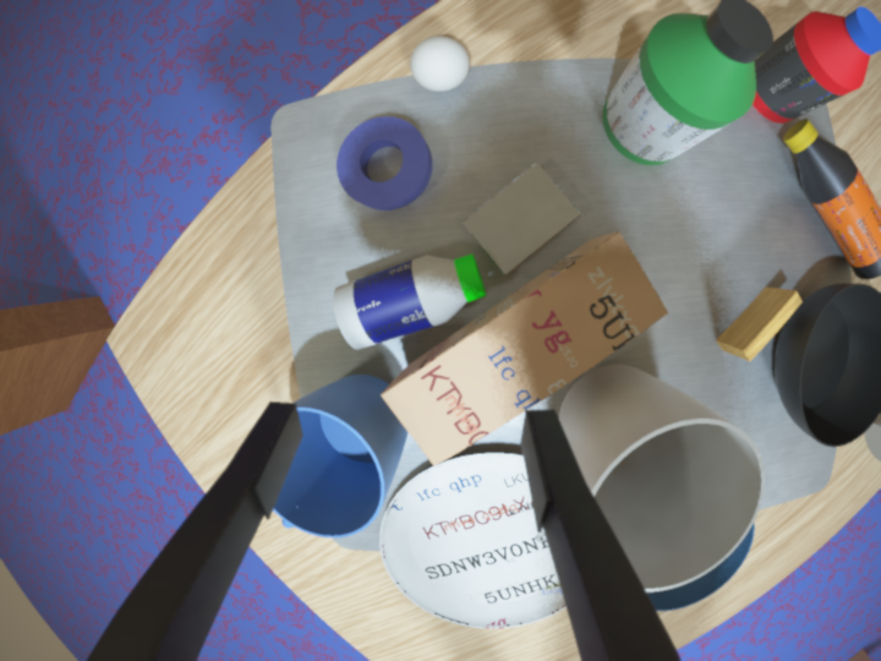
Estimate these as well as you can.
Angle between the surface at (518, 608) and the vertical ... 63 degrees
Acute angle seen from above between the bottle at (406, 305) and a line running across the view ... 18 degrees
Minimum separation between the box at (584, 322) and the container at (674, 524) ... 2.1 centimeters
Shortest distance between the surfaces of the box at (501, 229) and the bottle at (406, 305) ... 0.8 centimeters
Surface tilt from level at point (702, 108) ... 56 degrees
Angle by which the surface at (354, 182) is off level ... 0 degrees
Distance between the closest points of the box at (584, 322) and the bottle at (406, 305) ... 1.0 centimeters
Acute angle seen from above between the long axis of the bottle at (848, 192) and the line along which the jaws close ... 42 degrees
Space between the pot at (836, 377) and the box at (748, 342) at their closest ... 1.0 centimeters
